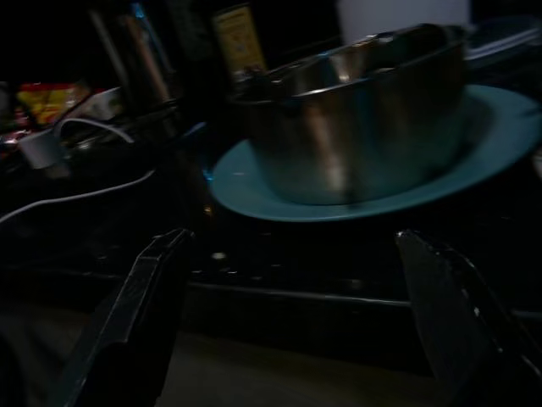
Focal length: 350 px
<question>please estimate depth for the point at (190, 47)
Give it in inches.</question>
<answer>Depth: 21.7in.</answer>
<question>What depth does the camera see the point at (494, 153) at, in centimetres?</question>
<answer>The camera is 17.8cm from the point at (494, 153).</answer>
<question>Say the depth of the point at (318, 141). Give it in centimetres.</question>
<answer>Close to 17.8cm.</answer>
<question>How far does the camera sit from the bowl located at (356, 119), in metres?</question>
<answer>It's about 0.167m away.</answer>
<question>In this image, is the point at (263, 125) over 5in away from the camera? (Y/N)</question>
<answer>Y</answer>
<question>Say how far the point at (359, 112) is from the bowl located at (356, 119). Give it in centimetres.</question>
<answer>They're about 0.4cm apart.</answer>
